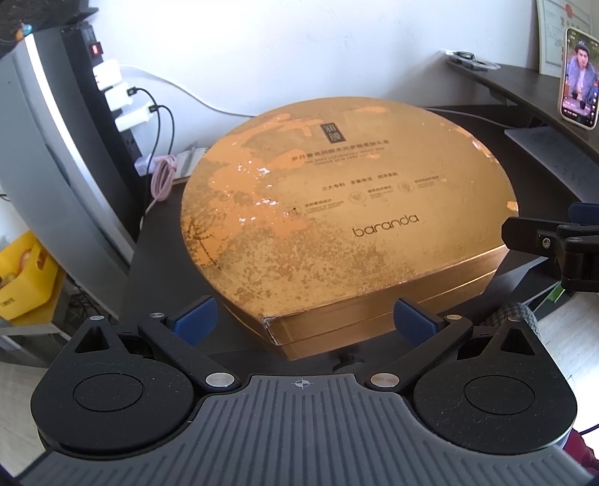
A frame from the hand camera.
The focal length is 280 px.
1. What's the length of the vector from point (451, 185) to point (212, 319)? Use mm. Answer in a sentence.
I get 240 mm.
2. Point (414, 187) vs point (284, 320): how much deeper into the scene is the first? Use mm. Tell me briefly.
Roughly 60 mm farther from the camera.
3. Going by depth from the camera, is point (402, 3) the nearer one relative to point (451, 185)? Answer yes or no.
No
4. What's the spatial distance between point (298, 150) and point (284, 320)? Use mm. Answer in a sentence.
It comes to 193 mm.
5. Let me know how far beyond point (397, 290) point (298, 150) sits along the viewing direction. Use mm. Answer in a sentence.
That's about 110 mm.
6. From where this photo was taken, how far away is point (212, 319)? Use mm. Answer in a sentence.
It's 128 mm away.
